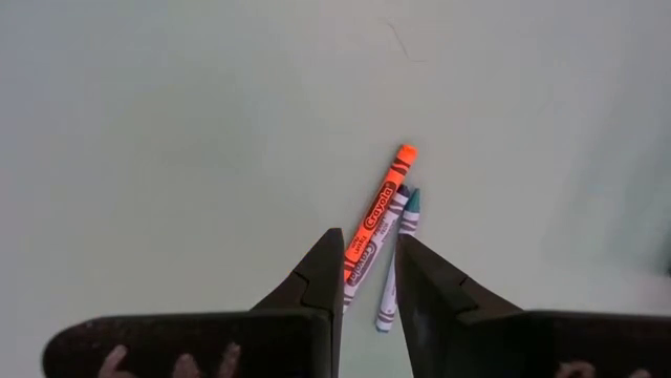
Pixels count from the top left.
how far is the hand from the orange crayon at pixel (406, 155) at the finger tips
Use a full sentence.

Right now, the orange crayon at pixel (406, 155) is 8.6 centimeters from the gripper tips.

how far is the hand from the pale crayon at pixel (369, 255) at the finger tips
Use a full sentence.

Right now, the pale crayon at pixel (369, 255) is 8.9 centimeters from the gripper tips.

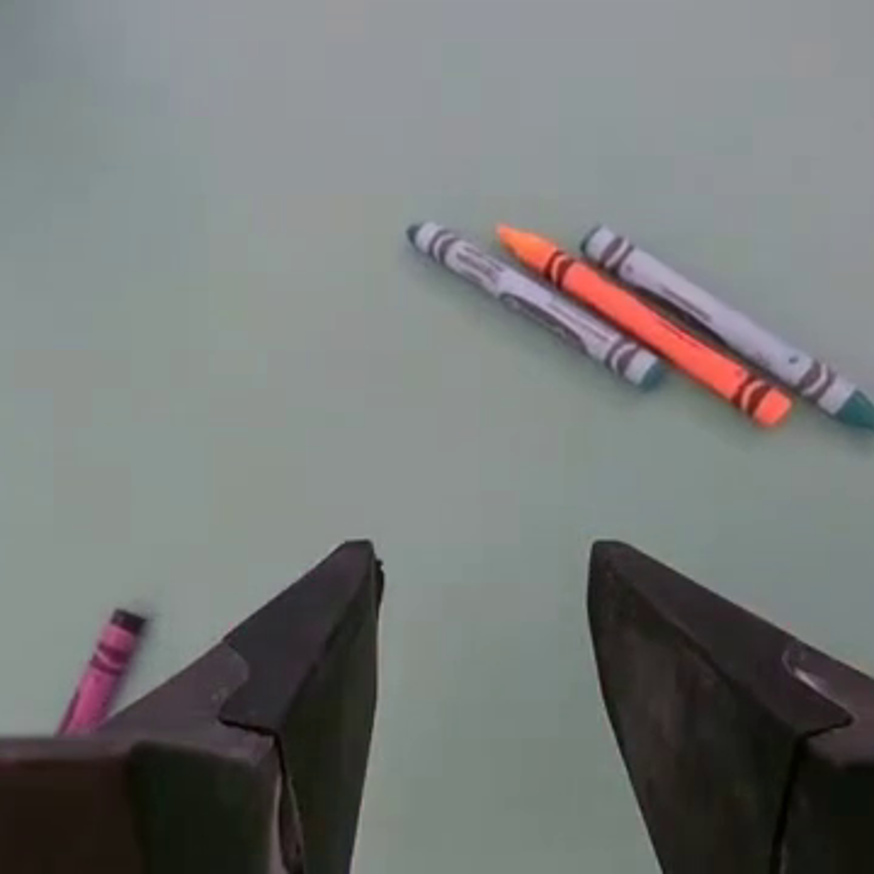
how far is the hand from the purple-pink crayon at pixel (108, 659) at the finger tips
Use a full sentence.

Right now, the purple-pink crayon at pixel (108, 659) is 14.9 centimeters from the gripper tips.

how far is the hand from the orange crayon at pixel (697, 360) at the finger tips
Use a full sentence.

Right now, the orange crayon at pixel (697, 360) is 13.3 centimeters from the gripper tips.

